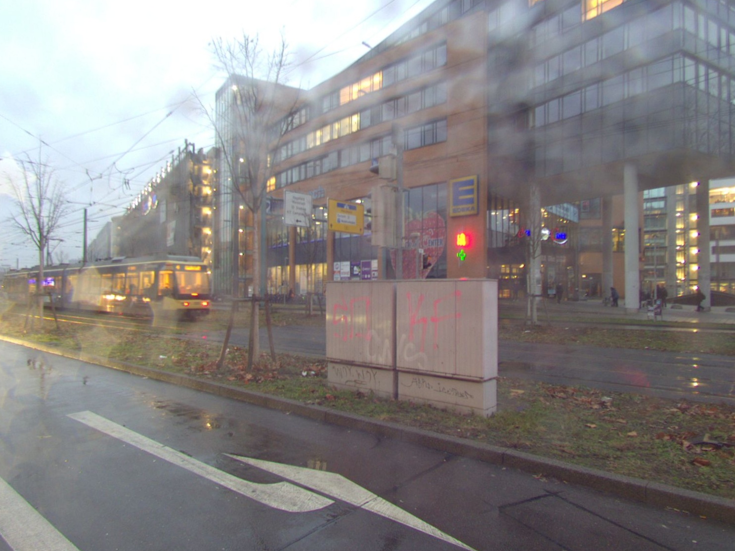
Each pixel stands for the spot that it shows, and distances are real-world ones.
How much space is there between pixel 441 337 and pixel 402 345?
558 millimetres

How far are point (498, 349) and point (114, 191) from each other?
21.0 meters

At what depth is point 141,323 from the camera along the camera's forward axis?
24.0m

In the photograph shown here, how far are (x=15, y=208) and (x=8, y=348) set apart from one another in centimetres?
619

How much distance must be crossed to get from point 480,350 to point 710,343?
13.4m

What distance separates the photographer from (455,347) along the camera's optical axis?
216 inches

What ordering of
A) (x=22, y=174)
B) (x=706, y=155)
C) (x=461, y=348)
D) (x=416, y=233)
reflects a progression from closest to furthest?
(x=461, y=348) → (x=416, y=233) → (x=22, y=174) → (x=706, y=155)

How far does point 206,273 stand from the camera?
24.7 m

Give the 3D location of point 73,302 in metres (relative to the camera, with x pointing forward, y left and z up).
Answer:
(32.13, 19.76, -1.74)

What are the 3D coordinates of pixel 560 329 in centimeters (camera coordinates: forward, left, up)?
(1901, -726, -198)

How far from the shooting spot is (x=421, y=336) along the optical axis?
578 cm

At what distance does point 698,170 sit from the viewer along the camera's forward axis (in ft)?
119

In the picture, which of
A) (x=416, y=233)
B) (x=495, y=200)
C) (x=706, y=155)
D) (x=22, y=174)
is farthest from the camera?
(x=495, y=200)

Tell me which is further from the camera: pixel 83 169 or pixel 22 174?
pixel 83 169

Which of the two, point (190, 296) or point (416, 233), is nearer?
point (416, 233)

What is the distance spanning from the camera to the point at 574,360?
10959mm

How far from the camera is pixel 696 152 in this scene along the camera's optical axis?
31.8m

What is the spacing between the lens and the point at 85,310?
30.5 meters

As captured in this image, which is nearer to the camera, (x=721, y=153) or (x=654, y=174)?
(x=721, y=153)

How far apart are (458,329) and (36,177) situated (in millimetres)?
15992

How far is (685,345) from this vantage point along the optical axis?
582 inches

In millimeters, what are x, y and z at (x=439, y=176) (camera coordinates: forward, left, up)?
(41864, -6008, 8103)

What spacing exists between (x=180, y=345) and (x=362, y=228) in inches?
905
